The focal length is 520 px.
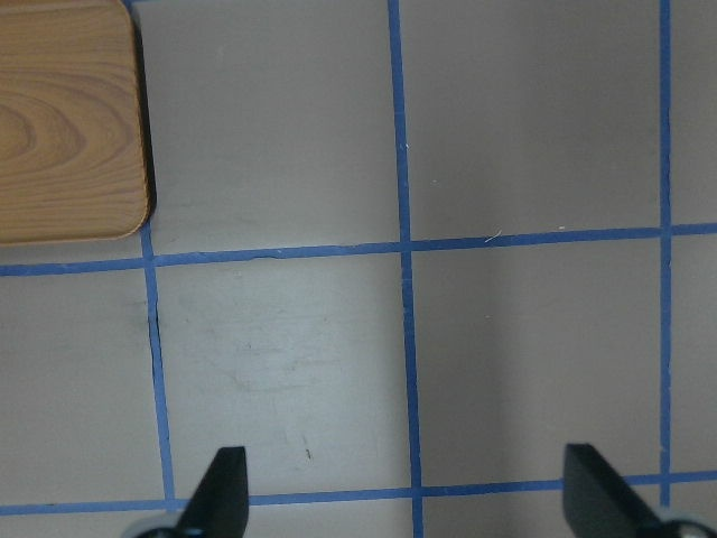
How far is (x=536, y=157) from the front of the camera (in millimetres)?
475

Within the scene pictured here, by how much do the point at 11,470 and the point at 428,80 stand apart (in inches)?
21.66

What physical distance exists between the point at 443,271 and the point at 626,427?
23.3cm

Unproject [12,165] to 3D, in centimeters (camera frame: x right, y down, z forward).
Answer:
(-32.5, -9.5, 47.8)

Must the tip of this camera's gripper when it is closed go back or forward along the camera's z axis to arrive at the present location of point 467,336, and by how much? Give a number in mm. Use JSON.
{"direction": "forward", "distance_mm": 330}

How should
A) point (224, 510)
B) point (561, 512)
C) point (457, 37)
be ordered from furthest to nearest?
point (561, 512), point (457, 37), point (224, 510)

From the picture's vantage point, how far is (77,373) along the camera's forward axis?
1.634 feet

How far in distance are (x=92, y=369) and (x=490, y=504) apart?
40.7 cm

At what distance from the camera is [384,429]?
0.500m

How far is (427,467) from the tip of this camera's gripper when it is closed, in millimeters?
371

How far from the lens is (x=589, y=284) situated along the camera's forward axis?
485 mm

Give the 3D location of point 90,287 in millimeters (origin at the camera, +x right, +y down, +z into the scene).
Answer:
(-259, 18, 490)

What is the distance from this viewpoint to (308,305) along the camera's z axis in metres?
0.490

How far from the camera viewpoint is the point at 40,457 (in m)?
0.506

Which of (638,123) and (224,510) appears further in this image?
(638,123)

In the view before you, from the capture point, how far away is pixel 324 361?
49.5 centimetres

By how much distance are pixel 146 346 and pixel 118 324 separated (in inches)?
1.33

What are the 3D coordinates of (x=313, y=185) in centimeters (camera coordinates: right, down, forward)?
(-4.7, -7.6, 48.0)

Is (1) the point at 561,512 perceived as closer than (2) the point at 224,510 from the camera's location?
No

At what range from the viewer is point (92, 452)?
0.505 metres

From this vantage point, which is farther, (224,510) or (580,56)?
(580,56)

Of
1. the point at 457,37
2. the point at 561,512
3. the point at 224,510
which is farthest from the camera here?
the point at 561,512

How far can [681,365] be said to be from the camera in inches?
19.33

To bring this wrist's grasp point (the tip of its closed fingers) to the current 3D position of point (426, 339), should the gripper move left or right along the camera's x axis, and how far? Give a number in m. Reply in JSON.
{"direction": "right", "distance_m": 0.048}

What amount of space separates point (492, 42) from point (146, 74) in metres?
0.316

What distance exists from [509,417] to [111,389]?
15.10 inches

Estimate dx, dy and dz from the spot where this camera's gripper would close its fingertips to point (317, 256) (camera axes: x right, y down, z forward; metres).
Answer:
(-0.055, -0.070, 0.325)
